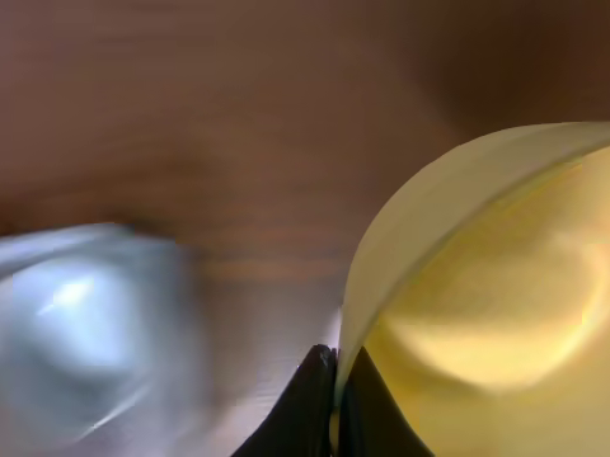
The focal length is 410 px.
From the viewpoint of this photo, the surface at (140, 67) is 35.1cm away.
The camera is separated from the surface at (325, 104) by 31.7cm.
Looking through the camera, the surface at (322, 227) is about 31.6cm away.
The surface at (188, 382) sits 33.7cm from the camera.
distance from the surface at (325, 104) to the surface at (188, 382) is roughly 24.6cm
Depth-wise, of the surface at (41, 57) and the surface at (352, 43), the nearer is the surface at (352, 43).
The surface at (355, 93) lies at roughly 31.2cm from the camera.
